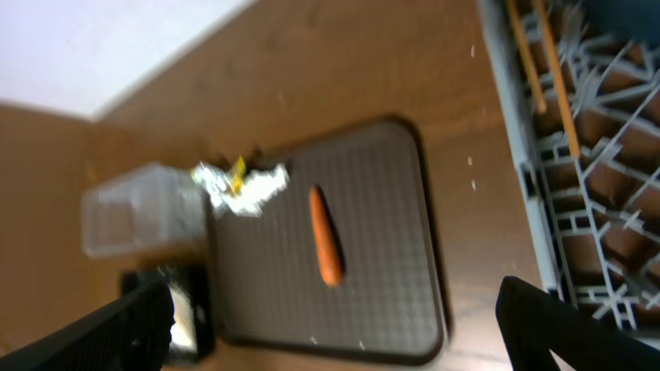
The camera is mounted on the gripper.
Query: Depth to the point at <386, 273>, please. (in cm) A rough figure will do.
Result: 42
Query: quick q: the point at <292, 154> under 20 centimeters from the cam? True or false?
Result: False
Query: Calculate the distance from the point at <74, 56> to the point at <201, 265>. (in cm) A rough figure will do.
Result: 52
